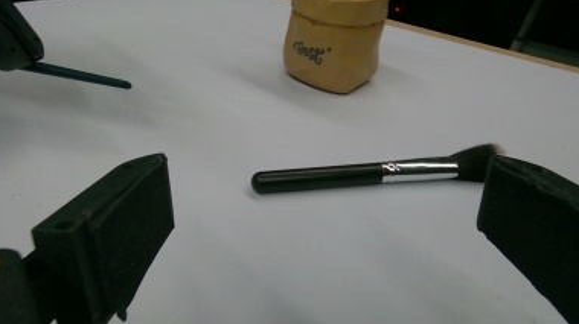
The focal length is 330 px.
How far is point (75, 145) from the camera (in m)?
0.216
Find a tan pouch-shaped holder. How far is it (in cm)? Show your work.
Position in the image: (337, 20)
Opposite edges: (290, 25), (379, 42)
Apparent span = √((379 - 290)² + (42 - 25)²) = 91 px
Actual span ≈ 7.4 cm
Depth = focal length × actual span / apparent span = 330 × 7.4 / 91 = 26.8 cm
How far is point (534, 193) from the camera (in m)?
0.077
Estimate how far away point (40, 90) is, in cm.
26.9
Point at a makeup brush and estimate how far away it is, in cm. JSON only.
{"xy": [460, 166], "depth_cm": 19.3}
